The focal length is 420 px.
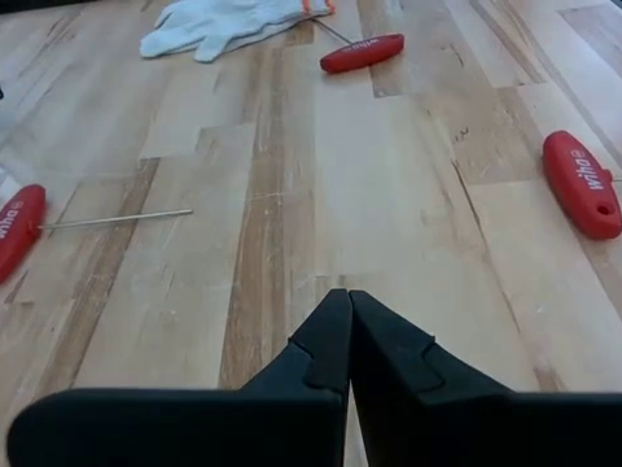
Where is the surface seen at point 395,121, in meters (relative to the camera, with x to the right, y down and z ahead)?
(0.060, -0.080, 0.299)

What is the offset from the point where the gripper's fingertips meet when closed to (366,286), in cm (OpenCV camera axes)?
(1.8, 0.6, 10.0)

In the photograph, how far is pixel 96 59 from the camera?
439 millimetres

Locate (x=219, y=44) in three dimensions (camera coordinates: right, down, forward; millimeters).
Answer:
(-88, -180, 401)

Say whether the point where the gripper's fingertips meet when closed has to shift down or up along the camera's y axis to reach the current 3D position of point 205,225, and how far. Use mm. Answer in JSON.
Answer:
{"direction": "up", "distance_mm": 25}

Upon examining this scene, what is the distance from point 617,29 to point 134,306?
42.4 cm

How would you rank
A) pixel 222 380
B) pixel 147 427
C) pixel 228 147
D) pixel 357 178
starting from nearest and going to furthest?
pixel 147 427
pixel 222 380
pixel 357 178
pixel 228 147

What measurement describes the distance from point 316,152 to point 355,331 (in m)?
0.214

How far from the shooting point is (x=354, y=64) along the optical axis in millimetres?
351

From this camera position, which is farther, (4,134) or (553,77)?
(4,134)

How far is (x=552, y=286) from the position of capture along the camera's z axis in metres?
0.196

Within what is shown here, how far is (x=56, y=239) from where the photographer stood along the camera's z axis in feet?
0.854

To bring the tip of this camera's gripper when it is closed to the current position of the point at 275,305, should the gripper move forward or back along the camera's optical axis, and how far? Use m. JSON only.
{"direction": "forward", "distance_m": 0.099}

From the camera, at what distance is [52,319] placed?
0.219 metres

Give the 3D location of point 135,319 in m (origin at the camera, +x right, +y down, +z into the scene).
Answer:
(-0.090, 0.044, 0.213)

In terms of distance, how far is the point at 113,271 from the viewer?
237 millimetres

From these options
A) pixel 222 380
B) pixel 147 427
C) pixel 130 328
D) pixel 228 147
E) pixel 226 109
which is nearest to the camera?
pixel 147 427

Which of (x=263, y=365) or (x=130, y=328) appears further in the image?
(x=130, y=328)

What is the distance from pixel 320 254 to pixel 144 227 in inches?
4.46

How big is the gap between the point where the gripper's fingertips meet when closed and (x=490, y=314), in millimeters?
110

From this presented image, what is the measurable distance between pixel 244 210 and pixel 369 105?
13.2cm

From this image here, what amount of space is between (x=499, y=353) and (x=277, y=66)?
0.990 ft

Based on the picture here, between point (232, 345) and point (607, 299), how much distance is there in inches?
6.78

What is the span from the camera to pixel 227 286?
220 mm

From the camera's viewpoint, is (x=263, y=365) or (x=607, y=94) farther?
(x=607, y=94)

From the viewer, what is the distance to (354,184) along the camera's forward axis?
0.850 ft

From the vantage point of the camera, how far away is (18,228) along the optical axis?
25.2cm
